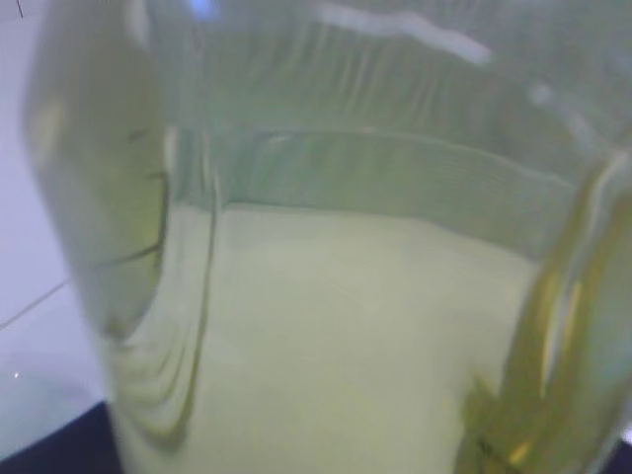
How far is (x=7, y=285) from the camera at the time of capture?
0.416 meters

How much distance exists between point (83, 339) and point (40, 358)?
0.100ft

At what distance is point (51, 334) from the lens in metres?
0.379

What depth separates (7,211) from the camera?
493 millimetres

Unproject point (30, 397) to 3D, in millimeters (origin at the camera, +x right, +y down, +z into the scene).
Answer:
(-197, 121, 337)

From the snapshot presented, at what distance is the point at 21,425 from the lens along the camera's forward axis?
0.320 meters

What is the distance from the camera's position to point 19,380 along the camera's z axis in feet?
1.137

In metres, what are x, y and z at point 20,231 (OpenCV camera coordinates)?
(-0.284, 0.010, 0.470)

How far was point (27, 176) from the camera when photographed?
54.1cm

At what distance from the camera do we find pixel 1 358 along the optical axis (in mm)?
359

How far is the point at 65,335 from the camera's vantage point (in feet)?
1.243

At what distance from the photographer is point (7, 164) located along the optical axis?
1.824 feet

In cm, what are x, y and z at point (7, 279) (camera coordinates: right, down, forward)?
(-26.5, 5.0, 42.1)
